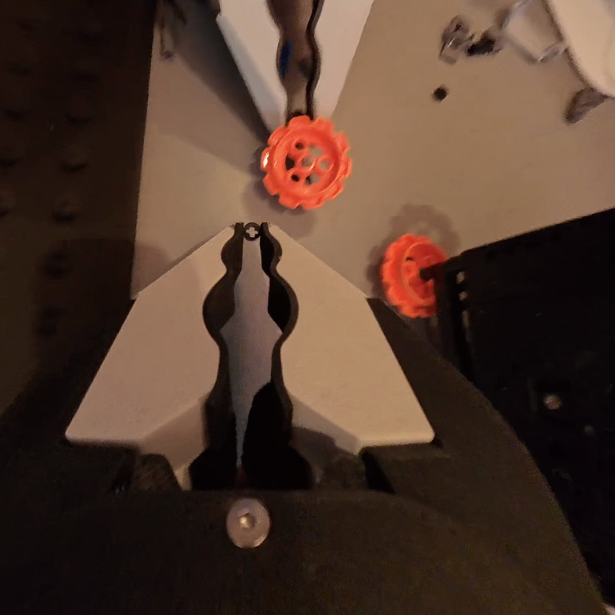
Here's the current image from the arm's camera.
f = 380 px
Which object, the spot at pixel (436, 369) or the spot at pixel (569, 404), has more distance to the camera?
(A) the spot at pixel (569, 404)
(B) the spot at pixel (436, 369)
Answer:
A
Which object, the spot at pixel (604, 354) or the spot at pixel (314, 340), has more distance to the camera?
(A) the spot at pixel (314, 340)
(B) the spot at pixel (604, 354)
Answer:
B
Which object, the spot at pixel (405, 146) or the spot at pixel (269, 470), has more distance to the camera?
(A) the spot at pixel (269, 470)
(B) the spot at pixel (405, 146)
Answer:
B
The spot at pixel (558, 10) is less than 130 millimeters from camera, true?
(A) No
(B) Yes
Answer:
A
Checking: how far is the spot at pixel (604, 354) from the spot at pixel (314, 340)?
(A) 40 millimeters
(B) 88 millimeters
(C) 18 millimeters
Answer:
B
